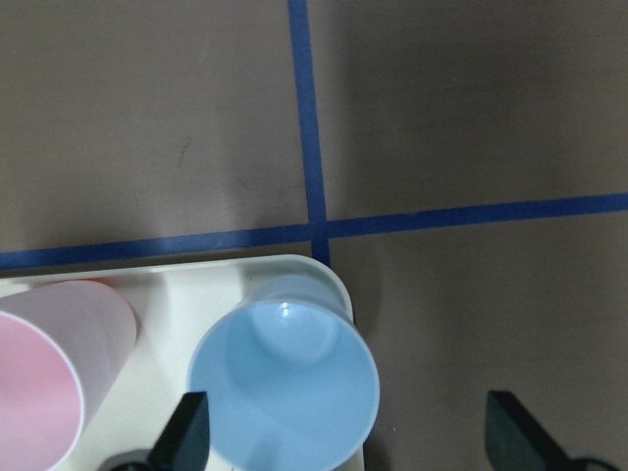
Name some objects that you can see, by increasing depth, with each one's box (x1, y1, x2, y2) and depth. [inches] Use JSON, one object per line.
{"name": "pink plastic cup", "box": [0, 281, 136, 471], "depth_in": 7.2}
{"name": "blue plastic cup", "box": [188, 276, 380, 471], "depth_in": 9.9}
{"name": "white tray", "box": [0, 255, 352, 471], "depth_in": 10.3}

